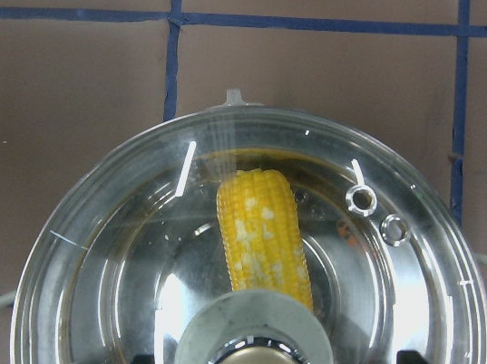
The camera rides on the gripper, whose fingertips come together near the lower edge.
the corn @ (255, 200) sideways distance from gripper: 0.4 centimetres left.
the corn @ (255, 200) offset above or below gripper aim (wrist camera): 5.4 centimetres up.
